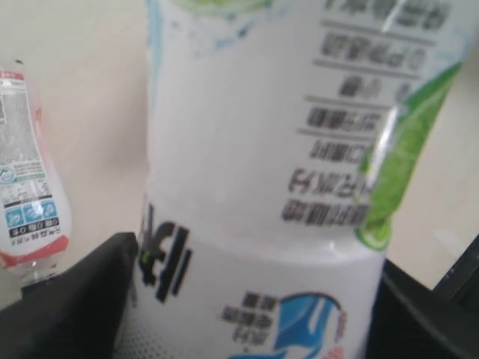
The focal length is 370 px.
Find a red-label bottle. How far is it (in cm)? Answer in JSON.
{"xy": [26, 180], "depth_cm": 29.2}
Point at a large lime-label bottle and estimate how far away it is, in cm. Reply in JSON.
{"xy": [269, 172], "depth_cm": 5.9}
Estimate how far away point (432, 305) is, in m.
0.078
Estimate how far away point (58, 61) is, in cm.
37.5
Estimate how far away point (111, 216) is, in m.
0.354
